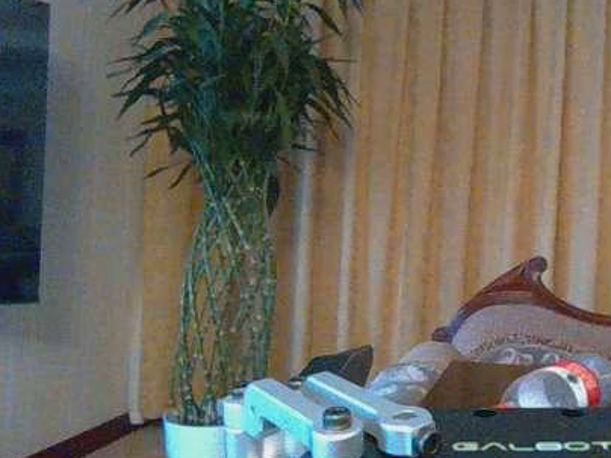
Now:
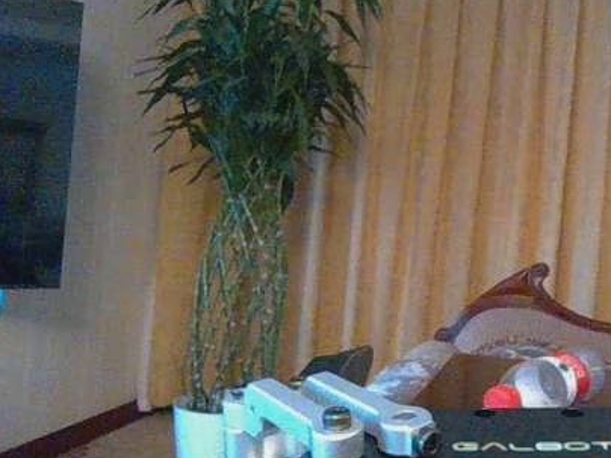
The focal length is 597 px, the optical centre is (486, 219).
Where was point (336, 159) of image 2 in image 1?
[323, 157]
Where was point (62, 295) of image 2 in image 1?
[42, 308]
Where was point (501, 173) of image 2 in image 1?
[494, 165]
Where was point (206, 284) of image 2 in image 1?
[192, 293]
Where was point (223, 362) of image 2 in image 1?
[213, 372]
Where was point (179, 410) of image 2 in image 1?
[169, 424]
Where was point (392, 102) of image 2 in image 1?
[379, 96]
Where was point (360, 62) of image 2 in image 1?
[344, 56]
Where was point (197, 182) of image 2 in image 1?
[179, 186]
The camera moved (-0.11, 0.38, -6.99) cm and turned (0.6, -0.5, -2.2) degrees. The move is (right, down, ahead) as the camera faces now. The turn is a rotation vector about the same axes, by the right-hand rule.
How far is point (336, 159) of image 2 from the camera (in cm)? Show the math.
Same point in image 1: (323, 157)
Lens distortion: small
With the camera's turn undone = (323, 157) rotated by (-0.6, 0.5, 2.2) degrees = (331, 157)
Disparity in x = 331 - 336 = -5 px, too small to triangulate
Depth by eye ≈ 267.9 cm
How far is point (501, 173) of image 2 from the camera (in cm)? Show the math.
Same point in image 1: (494, 165)
Lens distortion: small
With the camera's turn undone = (494, 165) rotated by (-0.6, 0.5, 2.2) degrees = (501, 172)
Disparity in y = 172 - 173 = -1 px, too small to triangulate
Depth by eye ≈ 260.8 cm
